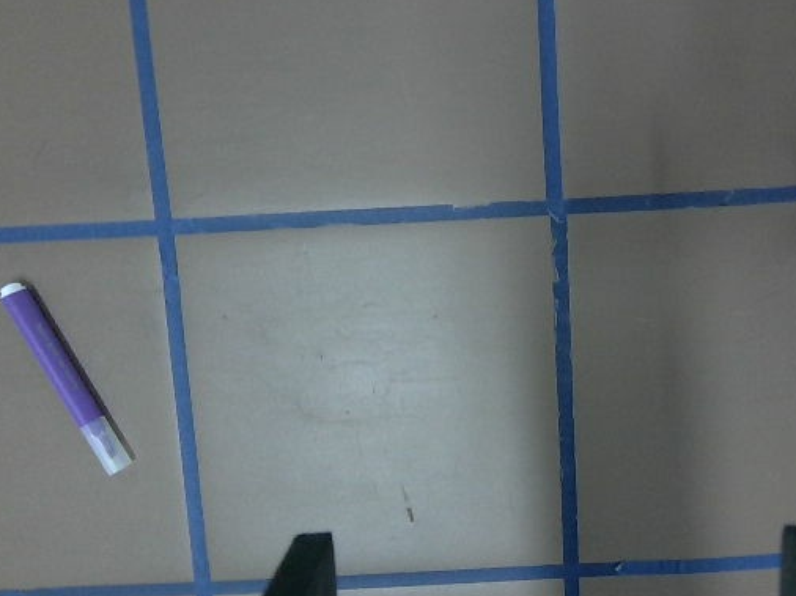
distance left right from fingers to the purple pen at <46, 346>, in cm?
Close to 29.1 cm left.
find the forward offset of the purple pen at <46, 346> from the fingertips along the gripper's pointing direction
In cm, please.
Looks like 28.5 cm.
